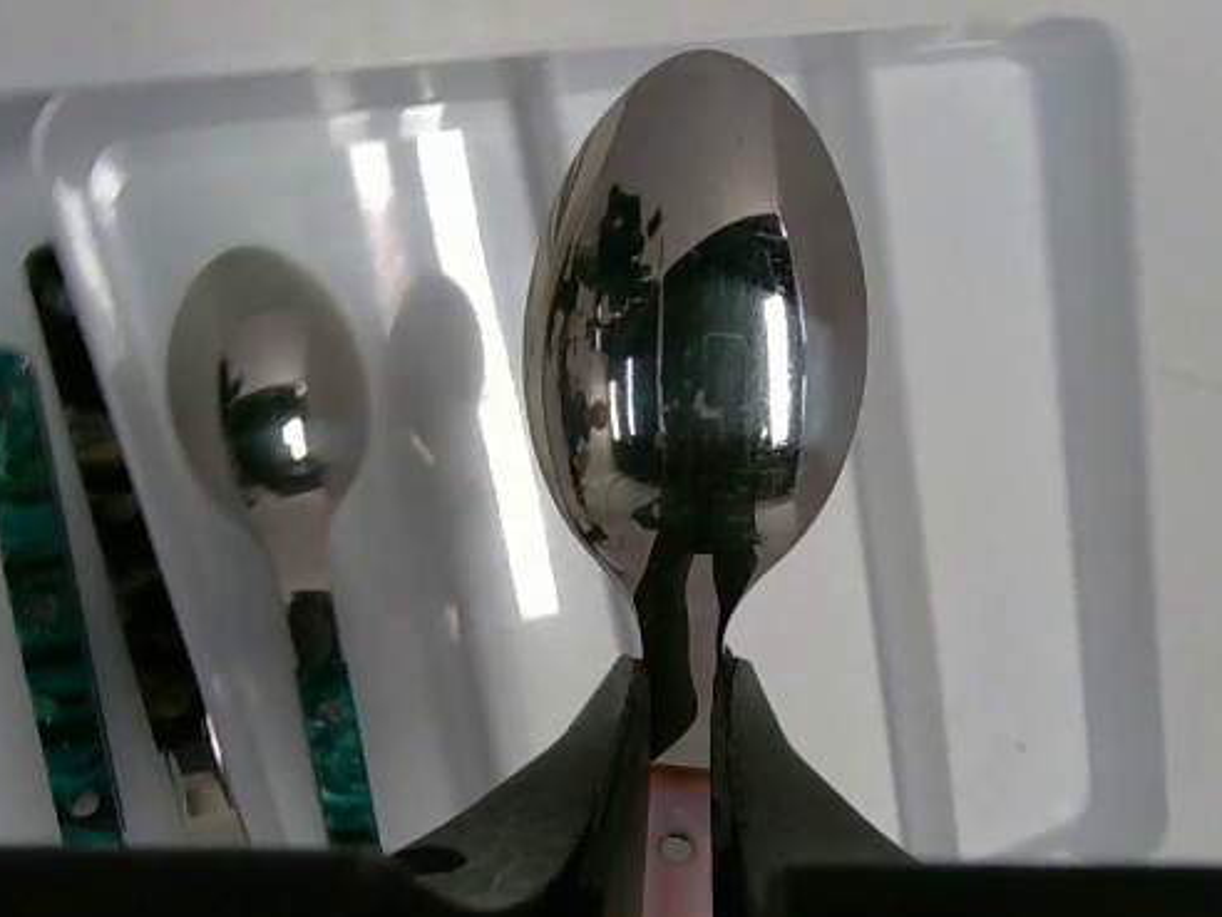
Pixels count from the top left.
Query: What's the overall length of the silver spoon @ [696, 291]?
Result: 9.8 centimeters
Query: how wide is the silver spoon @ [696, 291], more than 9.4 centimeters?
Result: No
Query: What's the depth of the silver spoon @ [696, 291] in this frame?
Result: 13.5 centimeters
